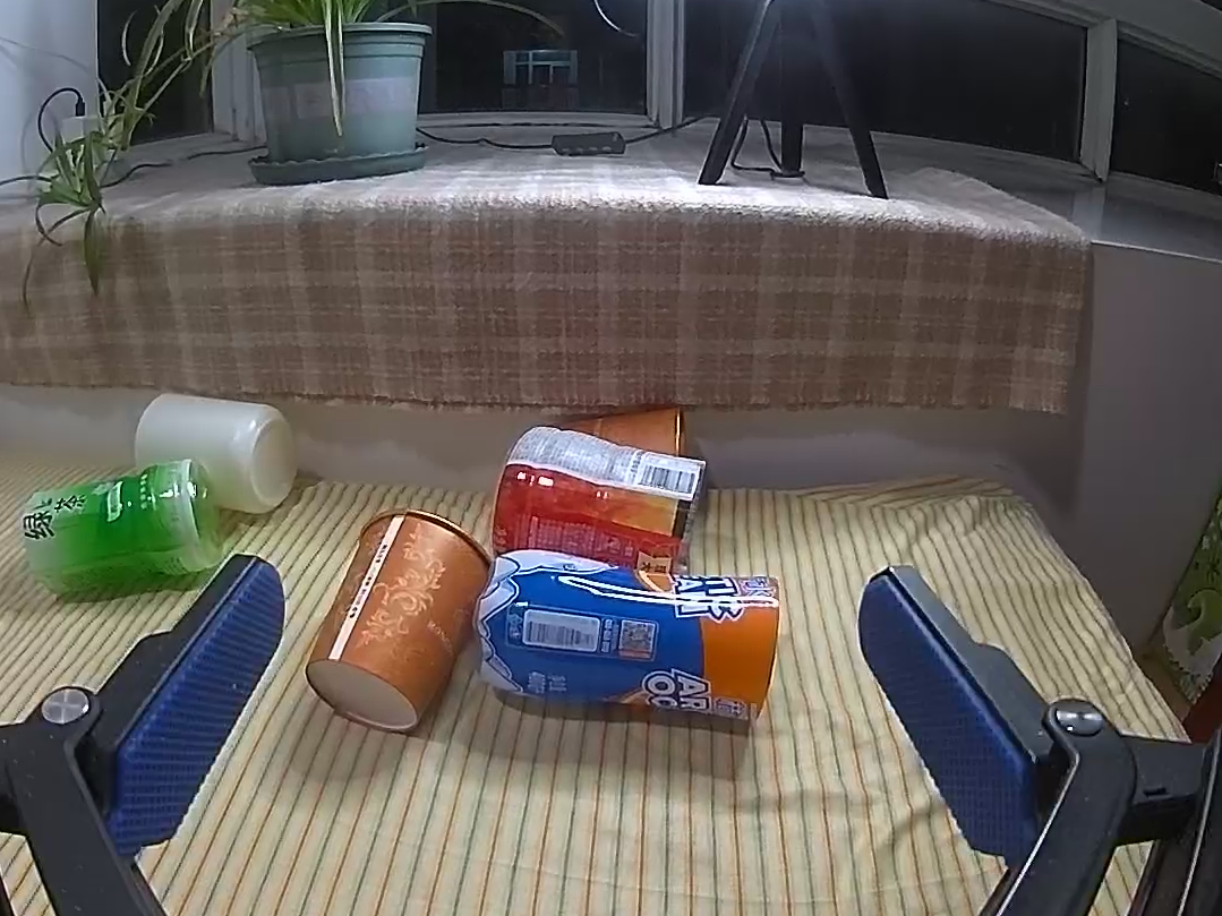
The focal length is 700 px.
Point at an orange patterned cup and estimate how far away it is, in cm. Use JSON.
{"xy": [396, 616], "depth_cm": 26.8}
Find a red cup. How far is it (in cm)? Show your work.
Location: (599, 497)
Edges: (498, 486), (693, 510)
Apparent span = sqrt((693 - 498)^2 + (510 - 486)^2) = 196 px
Physical span ≈ 9.4 cm
Depth = focal length * physical span / apparent span = 700 * 9.4 / 196 = 33.6 cm
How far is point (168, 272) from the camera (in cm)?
41.6
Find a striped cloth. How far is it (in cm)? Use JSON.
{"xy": [560, 871], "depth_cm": 20.8}
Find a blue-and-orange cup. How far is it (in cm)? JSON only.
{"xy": [626, 632], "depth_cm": 26.2}
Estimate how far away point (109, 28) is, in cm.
68.8
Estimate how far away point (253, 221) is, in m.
0.405
